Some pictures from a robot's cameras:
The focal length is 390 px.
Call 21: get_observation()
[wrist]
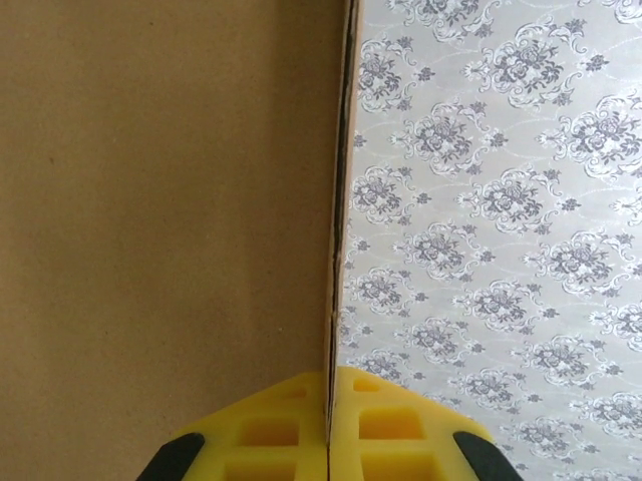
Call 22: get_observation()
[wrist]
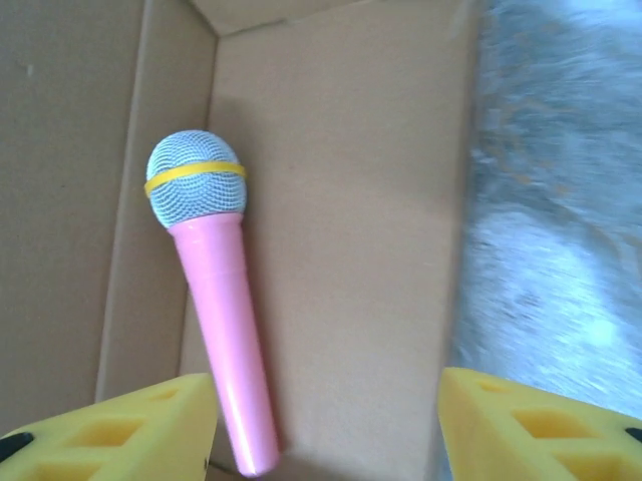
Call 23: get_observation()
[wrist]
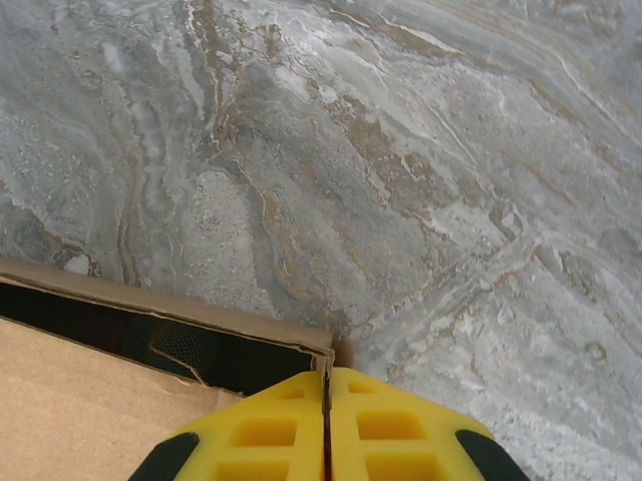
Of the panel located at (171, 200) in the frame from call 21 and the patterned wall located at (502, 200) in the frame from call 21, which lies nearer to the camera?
The panel
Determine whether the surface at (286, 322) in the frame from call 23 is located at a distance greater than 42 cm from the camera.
Nope
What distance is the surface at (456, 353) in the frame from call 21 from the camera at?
45.5 cm
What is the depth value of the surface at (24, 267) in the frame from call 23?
29.6 cm
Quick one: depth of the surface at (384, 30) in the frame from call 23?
32.0 cm
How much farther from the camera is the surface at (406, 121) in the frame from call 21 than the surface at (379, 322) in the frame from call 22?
17.5 cm
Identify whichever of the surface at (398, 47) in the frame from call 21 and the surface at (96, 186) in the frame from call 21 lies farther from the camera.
The surface at (398, 47) in the frame from call 21
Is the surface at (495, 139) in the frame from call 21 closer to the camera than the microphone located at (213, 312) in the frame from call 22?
Nope
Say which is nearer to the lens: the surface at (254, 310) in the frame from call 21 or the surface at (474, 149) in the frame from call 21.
The surface at (254, 310) in the frame from call 21
